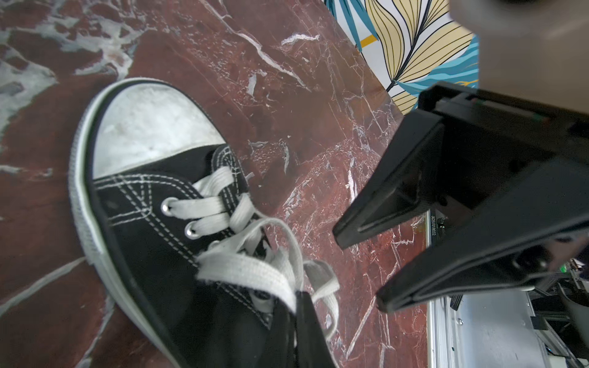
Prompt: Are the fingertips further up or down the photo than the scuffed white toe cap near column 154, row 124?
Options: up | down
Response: down

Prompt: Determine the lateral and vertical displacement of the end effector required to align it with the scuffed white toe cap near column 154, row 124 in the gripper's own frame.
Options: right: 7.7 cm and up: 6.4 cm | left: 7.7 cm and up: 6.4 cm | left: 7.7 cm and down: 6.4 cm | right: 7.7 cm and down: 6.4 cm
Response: left: 7.7 cm and up: 6.4 cm

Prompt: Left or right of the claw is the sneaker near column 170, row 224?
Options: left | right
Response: left

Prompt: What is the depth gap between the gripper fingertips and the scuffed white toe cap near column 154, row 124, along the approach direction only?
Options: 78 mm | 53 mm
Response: 53 mm

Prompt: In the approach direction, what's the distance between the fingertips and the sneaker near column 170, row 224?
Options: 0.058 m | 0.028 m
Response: 0.028 m

